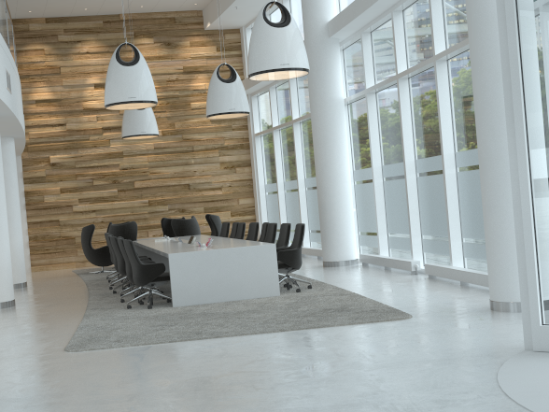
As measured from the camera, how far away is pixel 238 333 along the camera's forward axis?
8.46 meters

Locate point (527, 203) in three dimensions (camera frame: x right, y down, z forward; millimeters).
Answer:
(1931, -21, 6440)

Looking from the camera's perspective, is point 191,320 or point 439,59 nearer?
point 191,320

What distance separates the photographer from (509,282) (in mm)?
8523

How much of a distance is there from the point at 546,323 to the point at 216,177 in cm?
1674

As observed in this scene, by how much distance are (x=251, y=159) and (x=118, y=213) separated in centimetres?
393

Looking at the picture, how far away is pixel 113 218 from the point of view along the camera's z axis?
72.3 ft

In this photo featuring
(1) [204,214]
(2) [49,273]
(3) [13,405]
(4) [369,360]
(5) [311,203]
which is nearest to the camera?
(3) [13,405]

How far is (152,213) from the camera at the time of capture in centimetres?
2230

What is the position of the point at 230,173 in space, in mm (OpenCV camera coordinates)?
(-1226, -897, 22746)

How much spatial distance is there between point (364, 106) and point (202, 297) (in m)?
6.04

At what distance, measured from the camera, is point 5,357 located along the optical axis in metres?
8.17

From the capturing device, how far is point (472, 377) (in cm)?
577

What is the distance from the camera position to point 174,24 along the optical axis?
2248 centimetres

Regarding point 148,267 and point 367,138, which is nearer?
point 148,267

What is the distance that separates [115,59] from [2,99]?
7.36 ft

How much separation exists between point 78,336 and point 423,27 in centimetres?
705

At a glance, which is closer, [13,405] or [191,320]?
[13,405]

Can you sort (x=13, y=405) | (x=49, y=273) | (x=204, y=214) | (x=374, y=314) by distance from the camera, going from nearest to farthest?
(x=13, y=405) → (x=374, y=314) → (x=49, y=273) → (x=204, y=214)

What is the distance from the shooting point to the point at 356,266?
15.3 m

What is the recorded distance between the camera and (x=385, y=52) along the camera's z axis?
1442 cm

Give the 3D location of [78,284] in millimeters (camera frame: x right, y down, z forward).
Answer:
(-3917, 1571, 16404)

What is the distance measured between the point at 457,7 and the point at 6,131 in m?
8.81
